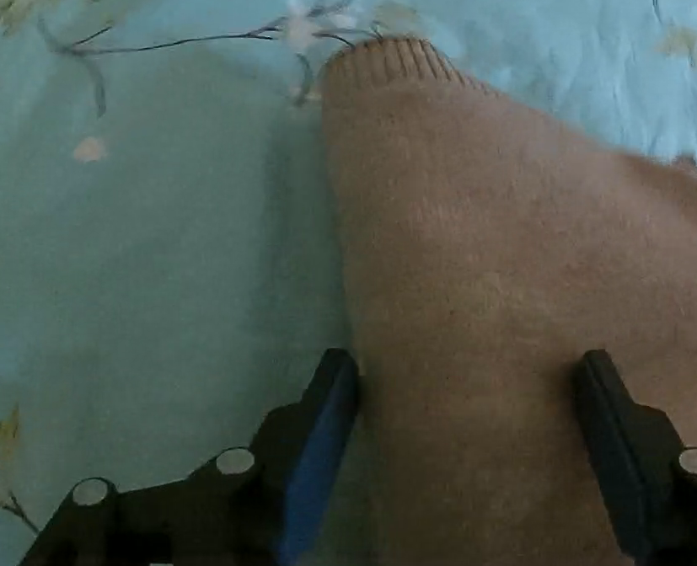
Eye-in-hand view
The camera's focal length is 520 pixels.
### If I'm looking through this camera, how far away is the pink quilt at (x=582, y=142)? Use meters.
not in frame

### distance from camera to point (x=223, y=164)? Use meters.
0.166

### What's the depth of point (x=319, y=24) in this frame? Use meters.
0.206

